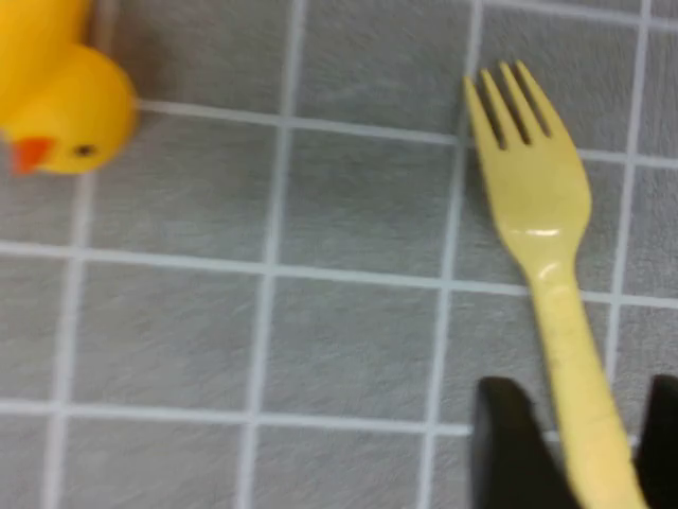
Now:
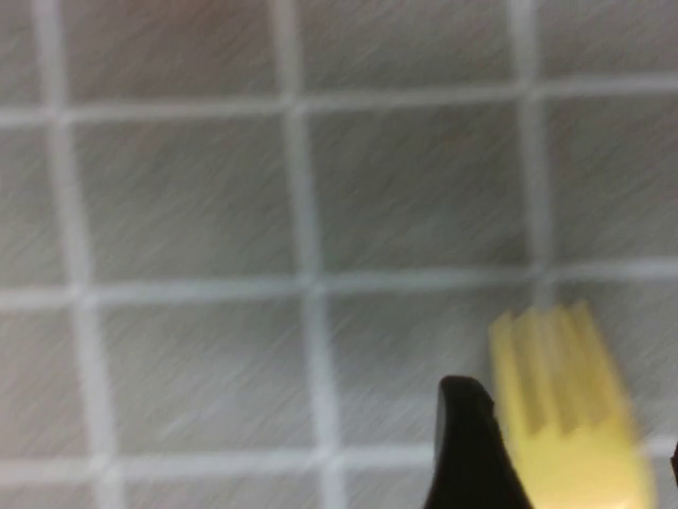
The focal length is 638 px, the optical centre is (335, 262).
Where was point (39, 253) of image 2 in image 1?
out of view
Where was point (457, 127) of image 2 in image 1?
out of view
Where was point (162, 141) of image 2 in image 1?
out of view
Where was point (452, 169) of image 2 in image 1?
out of view
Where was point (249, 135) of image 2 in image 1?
out of view
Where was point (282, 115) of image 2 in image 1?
out of view
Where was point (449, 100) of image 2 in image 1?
out of view
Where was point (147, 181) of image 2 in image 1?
out of view
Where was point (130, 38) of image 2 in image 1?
out of view
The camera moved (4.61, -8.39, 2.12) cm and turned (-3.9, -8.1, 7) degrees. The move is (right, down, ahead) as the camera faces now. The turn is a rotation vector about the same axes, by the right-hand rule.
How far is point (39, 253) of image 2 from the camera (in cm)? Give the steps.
Same point in image 1: out of view, so can't triangulate
Depth ≈ 15.8 cm
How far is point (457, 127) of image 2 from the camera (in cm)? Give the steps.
Same point in image 1: out of view, so can't triangulate
Depth ≈ 15.4 cm
